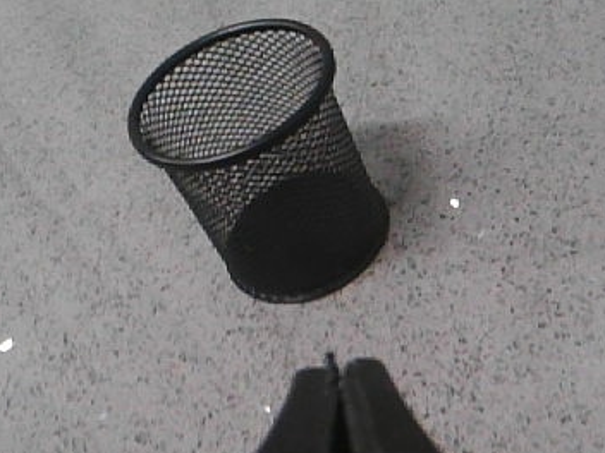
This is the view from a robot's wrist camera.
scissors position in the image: Scissors not visible
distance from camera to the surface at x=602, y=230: 347 mm
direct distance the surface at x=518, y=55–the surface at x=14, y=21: 409 mm
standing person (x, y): Not in the image
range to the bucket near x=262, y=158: 316 mm
